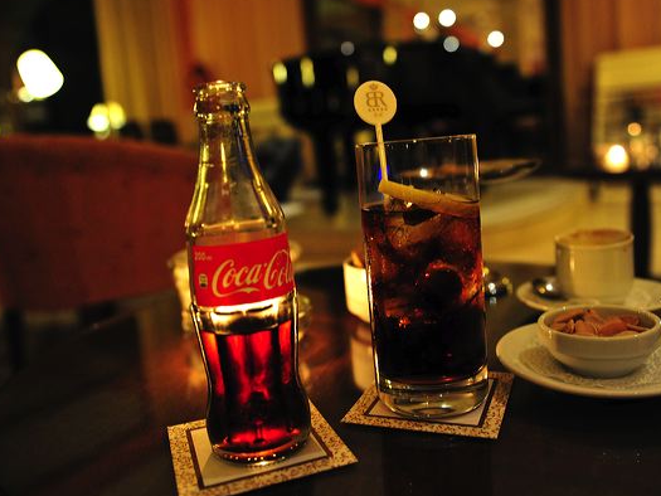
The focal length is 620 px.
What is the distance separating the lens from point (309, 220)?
433 cm

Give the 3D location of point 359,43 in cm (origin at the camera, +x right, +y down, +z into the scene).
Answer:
(19, -138, 416)

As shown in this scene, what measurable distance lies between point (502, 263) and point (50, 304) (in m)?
1.55

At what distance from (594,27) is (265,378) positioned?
6.55m

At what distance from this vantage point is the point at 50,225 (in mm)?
1994

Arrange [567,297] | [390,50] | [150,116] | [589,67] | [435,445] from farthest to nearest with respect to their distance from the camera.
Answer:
[150,116] → [589,67] → [390,50] → [567,297] → [435,445]

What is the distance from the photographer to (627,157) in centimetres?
267

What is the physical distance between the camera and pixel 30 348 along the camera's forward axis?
2641 mm

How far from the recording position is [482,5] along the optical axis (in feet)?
41.9

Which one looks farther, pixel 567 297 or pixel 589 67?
pixel 589 67

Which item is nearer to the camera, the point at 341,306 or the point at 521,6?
the point at 341,306

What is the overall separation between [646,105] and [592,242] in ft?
18.2

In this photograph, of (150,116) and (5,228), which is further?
(150,116)

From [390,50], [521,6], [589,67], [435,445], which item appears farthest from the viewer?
[521,6]

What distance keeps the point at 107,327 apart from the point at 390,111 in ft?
2.26

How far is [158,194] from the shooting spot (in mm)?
2139

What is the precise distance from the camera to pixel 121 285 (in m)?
2.15

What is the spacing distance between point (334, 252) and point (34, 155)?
7.45ft

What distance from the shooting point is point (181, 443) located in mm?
575

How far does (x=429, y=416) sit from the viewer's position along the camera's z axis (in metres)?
0.58

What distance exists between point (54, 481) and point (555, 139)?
21.2 ft

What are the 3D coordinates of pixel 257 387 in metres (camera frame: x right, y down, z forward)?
(-0.07, 0.13, 0.57)

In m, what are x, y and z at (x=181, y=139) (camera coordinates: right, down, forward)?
(-2.00, -1.47, 8.35)
